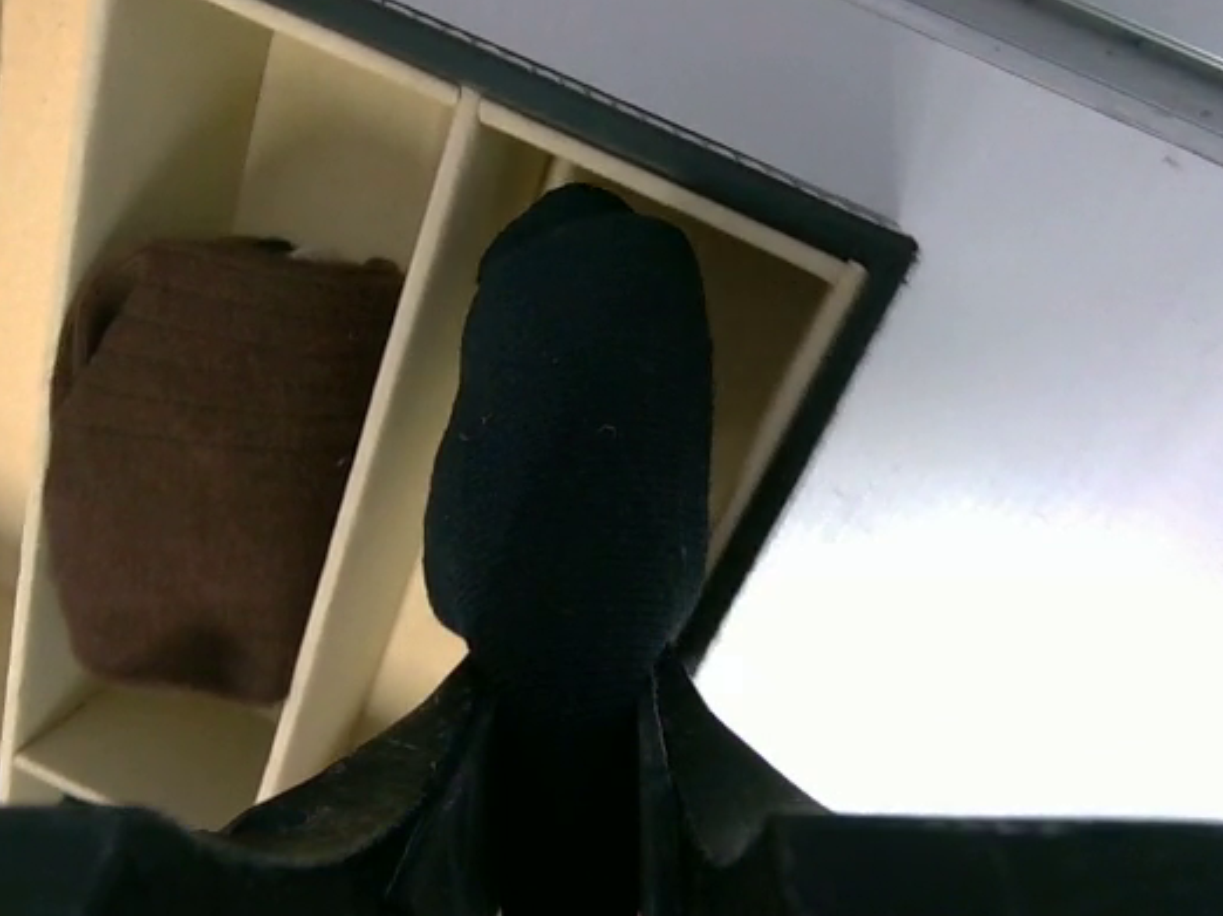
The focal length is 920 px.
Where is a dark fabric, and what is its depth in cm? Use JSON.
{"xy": [214, 361], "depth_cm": 15.3}
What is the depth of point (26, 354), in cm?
21.2
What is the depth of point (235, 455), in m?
0.157
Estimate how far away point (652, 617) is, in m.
0.117
